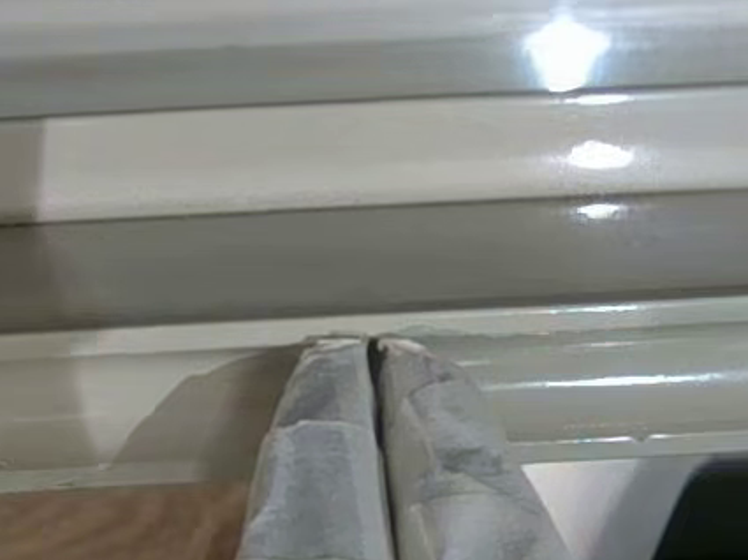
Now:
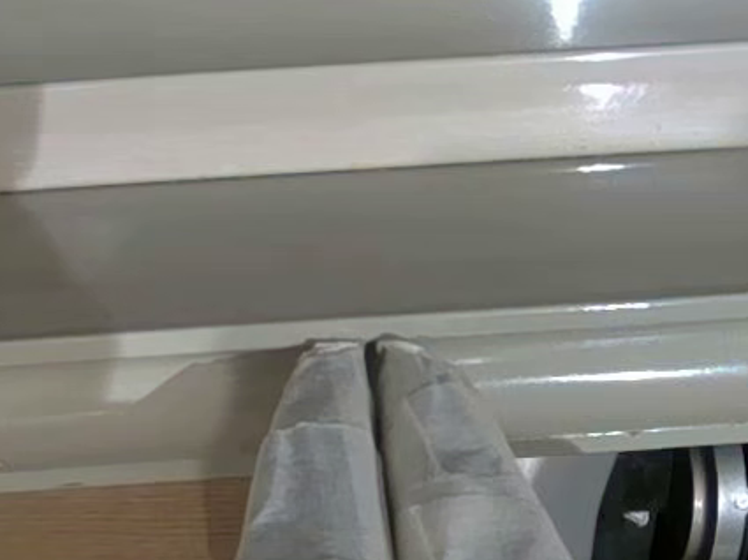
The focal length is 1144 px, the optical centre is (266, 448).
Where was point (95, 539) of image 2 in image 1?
out of view
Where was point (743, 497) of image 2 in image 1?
out of view
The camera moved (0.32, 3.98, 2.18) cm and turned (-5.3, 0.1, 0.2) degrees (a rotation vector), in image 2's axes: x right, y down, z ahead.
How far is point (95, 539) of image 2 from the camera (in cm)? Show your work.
Same point in image 1: out of view, so can't triangulate
Depth by eye ≈ 81.3 cm
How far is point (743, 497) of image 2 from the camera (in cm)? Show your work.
Same point in image 1: out of view, so can't triangulate
Depth by eye ≈ 58.4 cm
